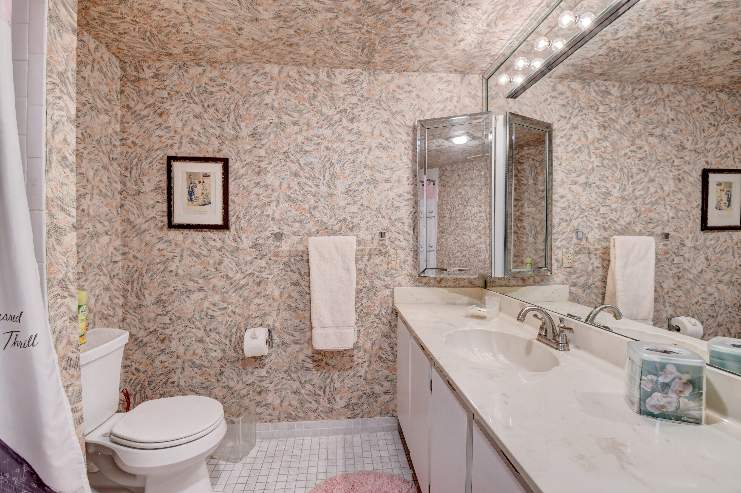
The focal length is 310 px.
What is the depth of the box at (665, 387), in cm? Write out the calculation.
Opposite edges: (666, 344), (666, 419)
Physical size ≈ 17.6 cm
Size in the image = 419 − 344 = 75 px
Depth = focal length × physical size ÷ size in the image = 310 × 17.6 ÷ 75 = 72.7 cm
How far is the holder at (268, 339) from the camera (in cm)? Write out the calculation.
Opposite edges: (251, 337), (272, 337)
Physical size ≈ 12.5 cm
Size in the image = 272 − 251 = 21 px
Depth = focal length × physical size ÷ size in the image = 310 × 12.5 ÷ 21 = 184.5 cm
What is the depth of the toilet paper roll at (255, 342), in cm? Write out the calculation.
Opposite edges: (257, 327), (257, 356)
Physical size ≈ 17.1 cm
Size in the image = 356 − 327 = 29 px
Depth = focal length × physical size ÷ size in the image = 310 × 17.1 ÷ 29 = 182.8 cm
